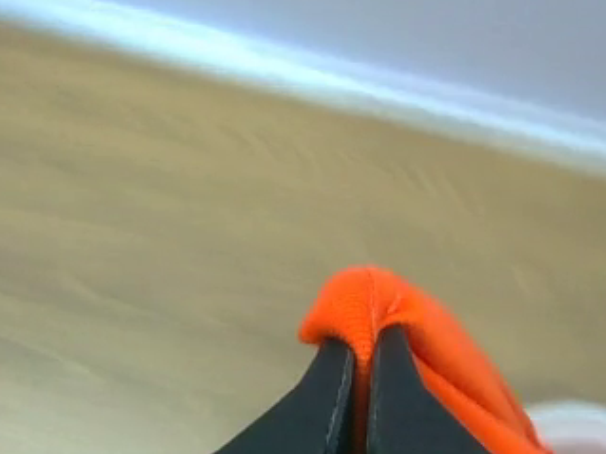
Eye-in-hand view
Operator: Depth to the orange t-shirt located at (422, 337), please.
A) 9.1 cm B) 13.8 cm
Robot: B
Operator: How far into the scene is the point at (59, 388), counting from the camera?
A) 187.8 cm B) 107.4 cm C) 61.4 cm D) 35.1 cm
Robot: C
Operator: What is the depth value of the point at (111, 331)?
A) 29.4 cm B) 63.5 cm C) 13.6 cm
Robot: B
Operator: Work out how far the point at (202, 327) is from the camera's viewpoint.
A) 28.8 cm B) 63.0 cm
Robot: B
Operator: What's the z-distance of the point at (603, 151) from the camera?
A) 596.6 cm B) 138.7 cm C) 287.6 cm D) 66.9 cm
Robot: D
